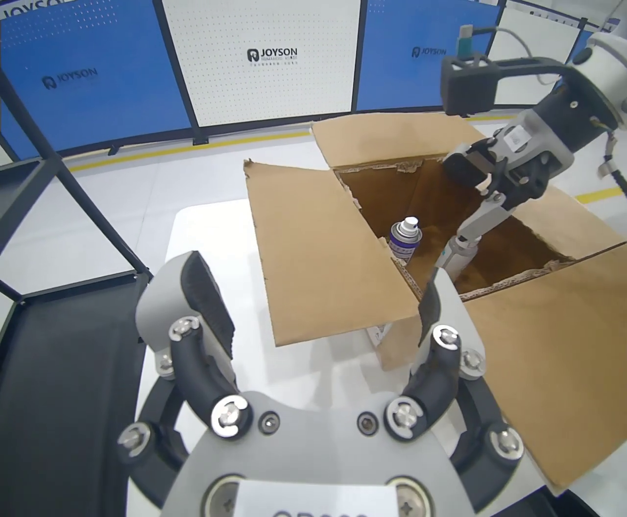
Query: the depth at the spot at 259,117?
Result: 2.131 m, roughly.
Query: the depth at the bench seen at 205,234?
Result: 0.461 m, roughly.
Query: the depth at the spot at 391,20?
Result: 1.838 m, roughly.
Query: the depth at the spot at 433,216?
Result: 0.458 m, roughly.
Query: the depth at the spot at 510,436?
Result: 0.062 m, roughly.
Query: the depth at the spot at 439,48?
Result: 2.089 m, roughly.
